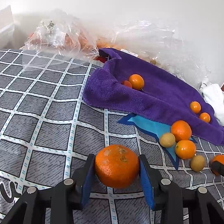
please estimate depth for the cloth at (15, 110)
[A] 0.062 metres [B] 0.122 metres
B
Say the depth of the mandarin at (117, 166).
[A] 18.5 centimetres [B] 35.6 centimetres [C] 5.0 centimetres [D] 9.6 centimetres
D
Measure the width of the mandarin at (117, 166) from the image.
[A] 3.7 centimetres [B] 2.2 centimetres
A
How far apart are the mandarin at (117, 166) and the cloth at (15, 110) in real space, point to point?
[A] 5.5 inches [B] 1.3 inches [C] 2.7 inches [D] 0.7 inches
A
